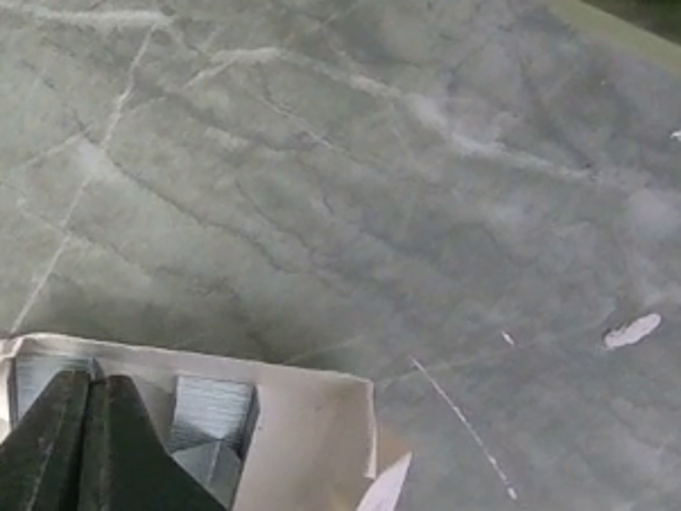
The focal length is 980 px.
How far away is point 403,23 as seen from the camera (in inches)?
5.02

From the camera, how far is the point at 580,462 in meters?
0.17

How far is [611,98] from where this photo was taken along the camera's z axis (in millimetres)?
137

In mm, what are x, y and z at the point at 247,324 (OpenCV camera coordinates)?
(-14, 10, 147)

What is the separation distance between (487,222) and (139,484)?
0.226 feet

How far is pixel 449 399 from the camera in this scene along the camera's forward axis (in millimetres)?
159

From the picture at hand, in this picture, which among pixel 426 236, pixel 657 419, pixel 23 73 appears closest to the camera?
pixel 23 73

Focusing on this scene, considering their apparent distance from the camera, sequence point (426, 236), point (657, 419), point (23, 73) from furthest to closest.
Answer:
point (657, 419) > point (426, 236) > point (23, 73)

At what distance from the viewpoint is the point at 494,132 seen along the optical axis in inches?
5.39

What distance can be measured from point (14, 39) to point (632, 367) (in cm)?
10.3

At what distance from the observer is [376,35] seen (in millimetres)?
128

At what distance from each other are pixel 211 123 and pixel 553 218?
4.9 centimetres

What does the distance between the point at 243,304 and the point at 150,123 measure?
3.1cm

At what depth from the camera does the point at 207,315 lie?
0.476 feet

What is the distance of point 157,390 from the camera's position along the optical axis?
0.15m

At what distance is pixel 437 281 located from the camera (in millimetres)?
147

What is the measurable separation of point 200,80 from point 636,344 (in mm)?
77

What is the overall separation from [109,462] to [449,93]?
0.07m

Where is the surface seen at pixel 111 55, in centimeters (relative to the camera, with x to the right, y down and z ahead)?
(-2.9, -2.6, 12.3)

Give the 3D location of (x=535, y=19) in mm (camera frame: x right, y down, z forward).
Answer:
(23, -29, 130)

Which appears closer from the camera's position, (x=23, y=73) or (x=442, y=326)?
(x=23, y=73)

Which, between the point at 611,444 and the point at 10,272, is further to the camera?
the point at 611,444
